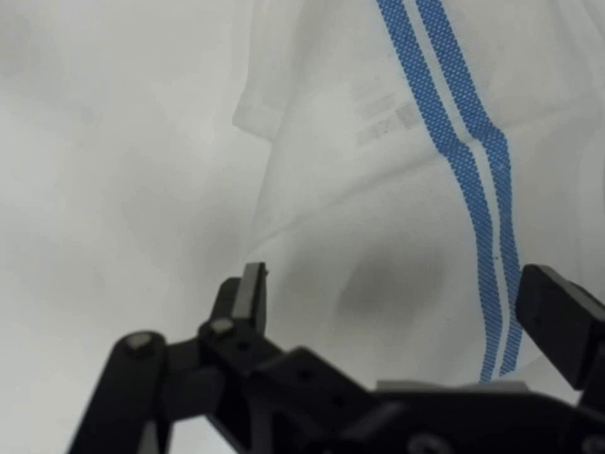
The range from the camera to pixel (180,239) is 10.7 inches.
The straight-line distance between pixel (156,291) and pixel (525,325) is 8.1 inches.
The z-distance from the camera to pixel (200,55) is 10.1 inches.
